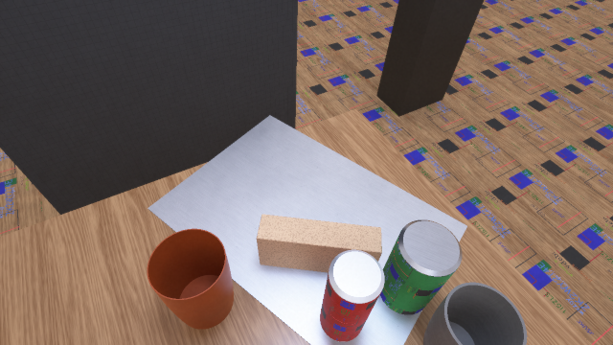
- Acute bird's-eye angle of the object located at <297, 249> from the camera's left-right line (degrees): 6 deg
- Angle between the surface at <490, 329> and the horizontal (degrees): 85 deg
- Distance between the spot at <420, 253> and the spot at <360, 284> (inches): 3.1 inches
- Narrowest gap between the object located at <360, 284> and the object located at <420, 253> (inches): 1.2 inches
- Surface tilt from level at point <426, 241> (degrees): 0 deg
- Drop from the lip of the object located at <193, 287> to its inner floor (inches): 4.2 inches
